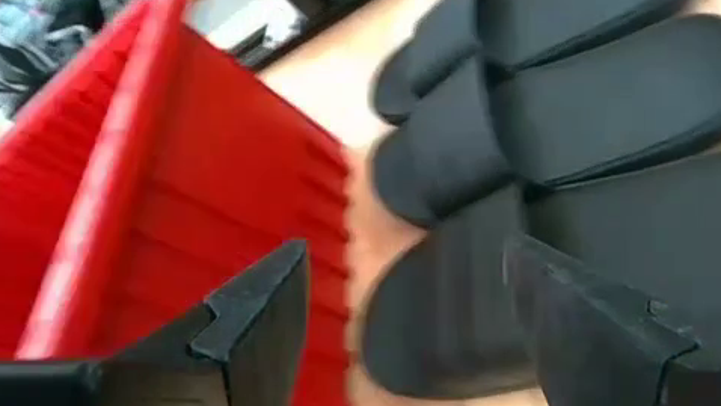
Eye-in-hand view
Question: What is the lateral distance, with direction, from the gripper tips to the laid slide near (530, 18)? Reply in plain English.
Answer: The lateral move that lines the hand up with the laid slide near (530, 18) is 10.8 cm to the right.

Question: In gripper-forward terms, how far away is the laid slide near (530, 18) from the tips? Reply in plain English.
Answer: In the gripper's forward direction, the gap from the tips to the laid slide near (530, 18) measures 25.6 cm.

